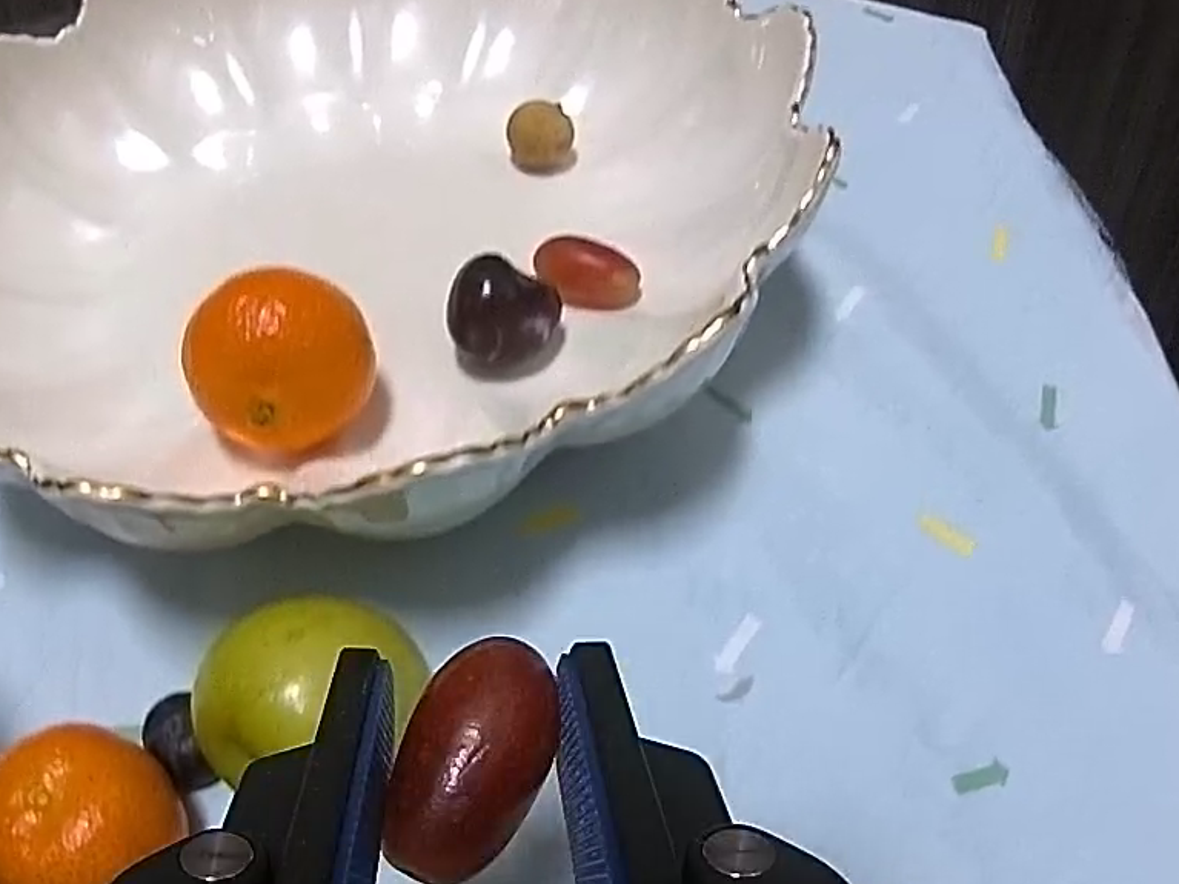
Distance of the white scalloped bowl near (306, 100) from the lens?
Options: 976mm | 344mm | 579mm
344mm

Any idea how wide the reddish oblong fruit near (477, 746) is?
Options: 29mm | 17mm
17mm

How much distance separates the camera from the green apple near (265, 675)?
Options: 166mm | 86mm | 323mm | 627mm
166mm

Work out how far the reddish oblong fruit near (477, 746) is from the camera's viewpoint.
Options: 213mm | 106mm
106mm

